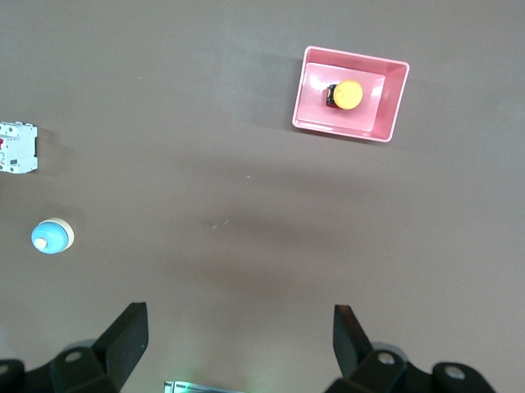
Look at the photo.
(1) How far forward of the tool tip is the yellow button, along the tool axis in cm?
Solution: 28.3
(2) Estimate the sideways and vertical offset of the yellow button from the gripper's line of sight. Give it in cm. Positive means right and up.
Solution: (+12.7, +17.3)
